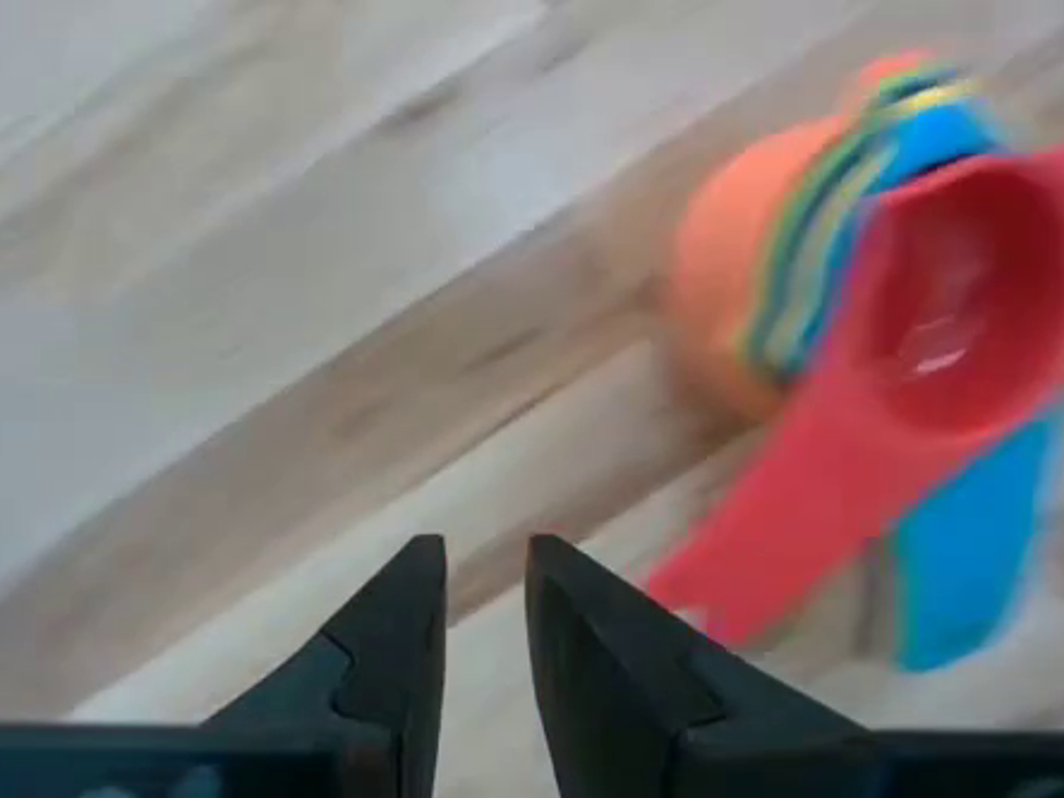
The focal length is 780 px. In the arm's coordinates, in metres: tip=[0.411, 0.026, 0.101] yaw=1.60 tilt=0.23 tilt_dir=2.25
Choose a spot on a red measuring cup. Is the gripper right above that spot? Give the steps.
Red measuring cup: at (950, 358)
Going straight down, the gripper lands at: (390, 424)
Error right in the image ≈ 0.128 m
Error up in the image ≈ 0.020 m
Image right, in the arm's axes = (cos(yaw), sin(yaw)) = (cos(1.60), sin(1.60)) = (-0.029, 1.000)
Image up, in the arm's axes = (-sin(yaw), cos(yaw)) = (-1.000, -0.029)
Move = error right × image right + error up × image up = 0.128 × (-0.029, 1.000) + 0.020 × (-1.000, -0.029) = (-0.024, 0.127) m
Goal = tip + move = (0.411, 0.026) + (-0.024, 0.127) = (0.387, 0.153) m
Distance to move = √((-0.024)² + 0.127²) = 0.129 m
Lined up (within 0.02 m)? 0.129 ≥ 0.02, so no
